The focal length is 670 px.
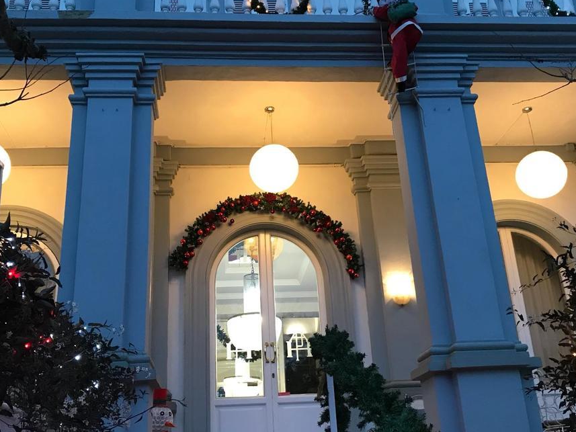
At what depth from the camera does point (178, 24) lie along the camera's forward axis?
241 inches

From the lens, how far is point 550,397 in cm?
756

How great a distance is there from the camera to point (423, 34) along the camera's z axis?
625cm

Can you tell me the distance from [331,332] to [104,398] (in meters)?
1.35

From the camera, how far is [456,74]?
20.3 feet

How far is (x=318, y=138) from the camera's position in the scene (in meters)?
8.03

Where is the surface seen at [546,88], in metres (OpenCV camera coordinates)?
(2.73, -1.35, 7.12)

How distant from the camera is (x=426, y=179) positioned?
19.4 ft

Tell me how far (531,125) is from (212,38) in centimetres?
405

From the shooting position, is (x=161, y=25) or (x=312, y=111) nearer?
(x=161, y=25)

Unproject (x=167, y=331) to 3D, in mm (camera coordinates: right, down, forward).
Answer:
(-1322, 1262, 7211)

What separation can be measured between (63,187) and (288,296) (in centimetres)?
294

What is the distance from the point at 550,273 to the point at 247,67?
3474mm

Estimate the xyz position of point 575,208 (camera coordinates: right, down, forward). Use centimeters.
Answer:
(354, -9, 826)

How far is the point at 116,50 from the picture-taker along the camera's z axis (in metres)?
5.99

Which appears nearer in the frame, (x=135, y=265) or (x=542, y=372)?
(x=135, y=265)

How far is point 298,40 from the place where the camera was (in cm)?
635

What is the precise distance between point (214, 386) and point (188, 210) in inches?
81.1

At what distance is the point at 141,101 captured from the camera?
594cm

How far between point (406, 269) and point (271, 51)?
285cm
